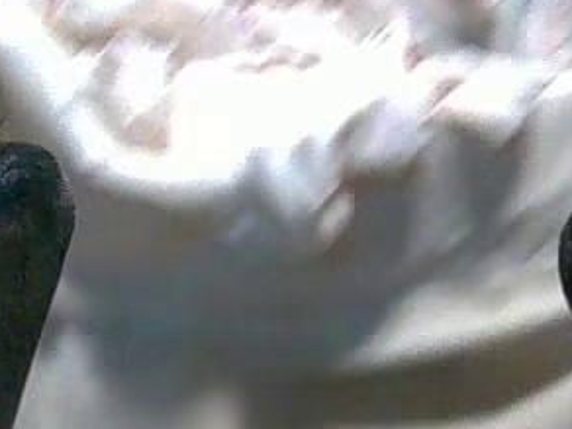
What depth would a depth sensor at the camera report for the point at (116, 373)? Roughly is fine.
0.32 m
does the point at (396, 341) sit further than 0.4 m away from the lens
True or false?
False
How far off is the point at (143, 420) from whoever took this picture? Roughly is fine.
0.32 m
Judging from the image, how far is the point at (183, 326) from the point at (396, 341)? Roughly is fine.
0.08 m
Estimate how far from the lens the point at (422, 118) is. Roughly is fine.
0.25 m
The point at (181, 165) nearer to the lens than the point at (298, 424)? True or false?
True
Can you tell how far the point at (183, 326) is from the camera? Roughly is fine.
0.30 m
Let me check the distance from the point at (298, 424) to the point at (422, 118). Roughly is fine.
0.12 m
